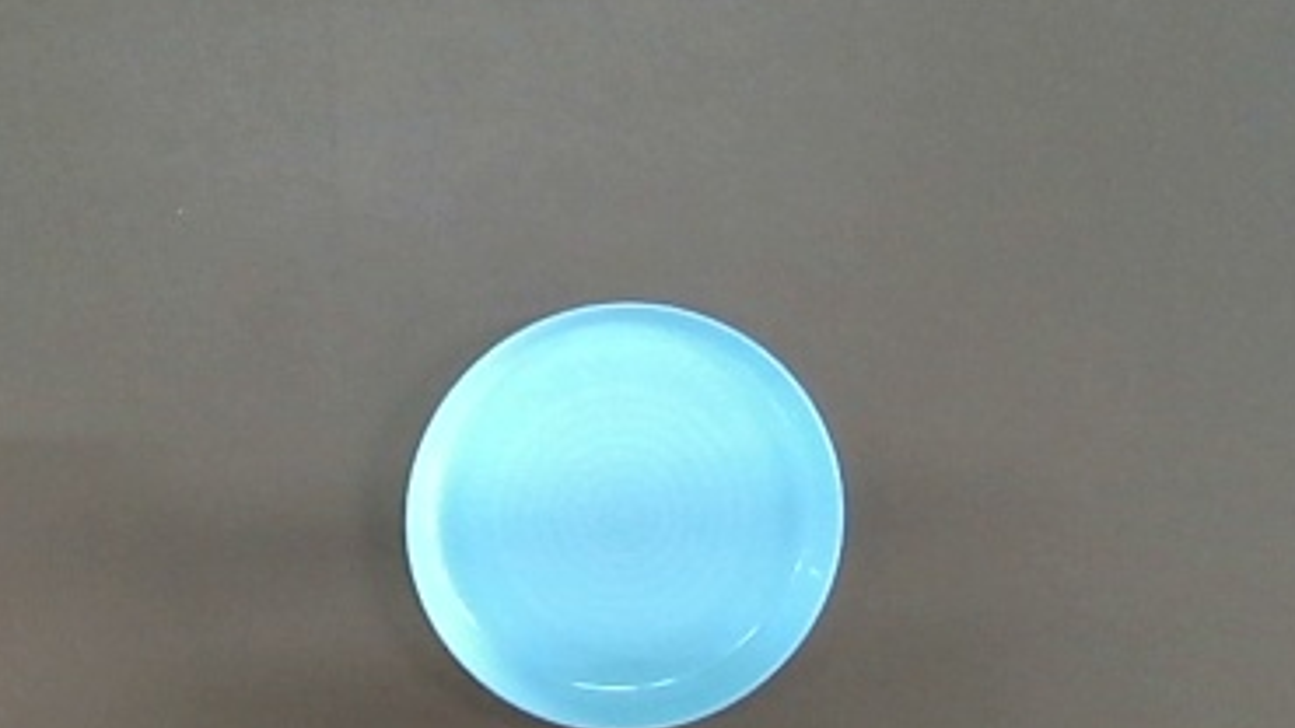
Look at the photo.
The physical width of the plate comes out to 183 mm.
